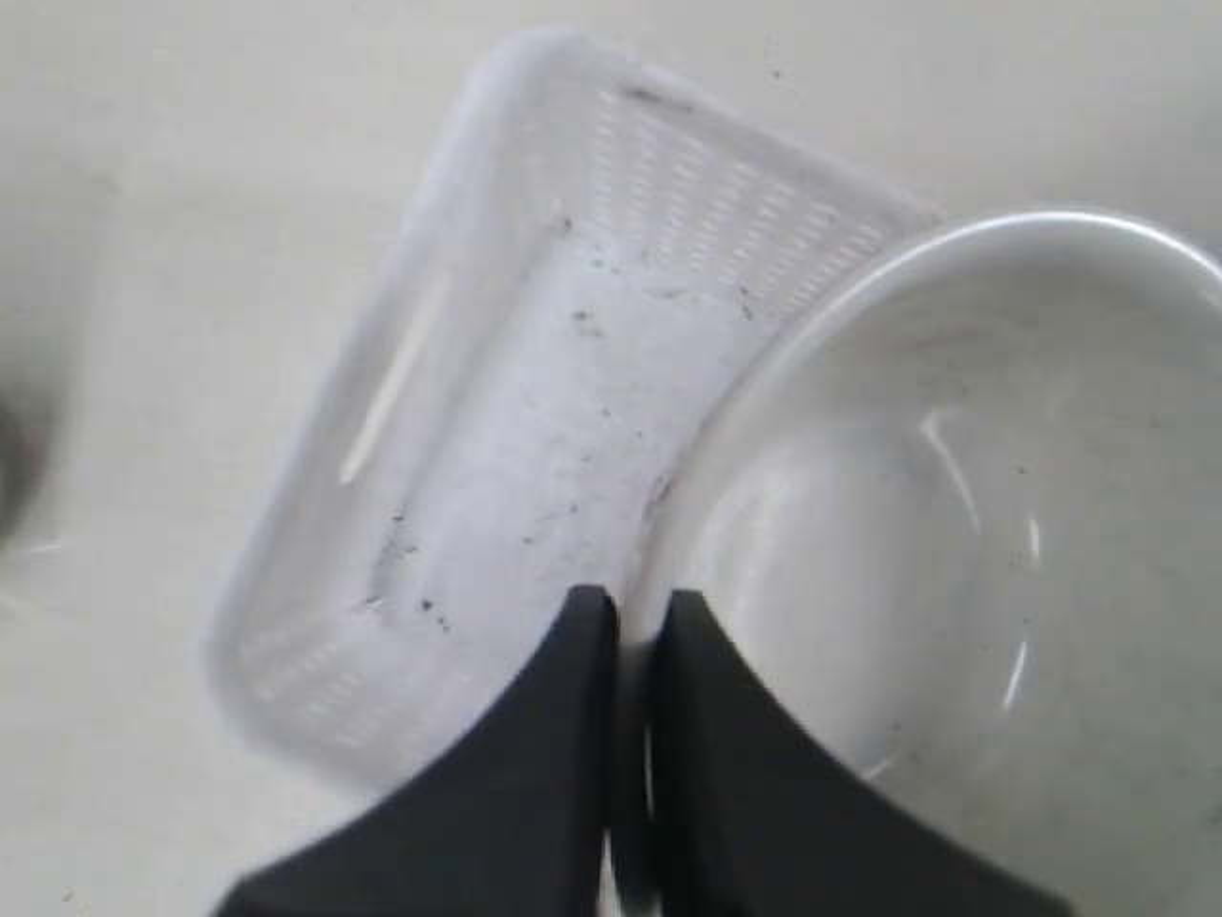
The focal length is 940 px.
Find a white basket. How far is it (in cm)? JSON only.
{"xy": [608, 243], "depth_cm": 27.4}
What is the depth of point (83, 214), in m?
0.268
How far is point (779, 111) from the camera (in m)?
0.278
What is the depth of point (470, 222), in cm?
27.2
